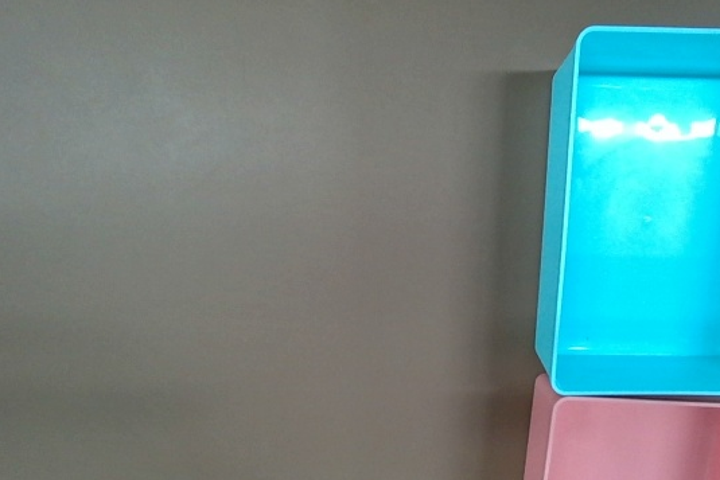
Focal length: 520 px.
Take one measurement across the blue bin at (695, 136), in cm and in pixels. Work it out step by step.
True size ≈ 32.5 cm
Edges: (683, 393), (692, 30)
Size in pixels = √((692 − 683)² + (393 − 30)²) = 363 px
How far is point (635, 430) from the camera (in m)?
0.608
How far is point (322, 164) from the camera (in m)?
0.541
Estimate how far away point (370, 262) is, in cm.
56.3
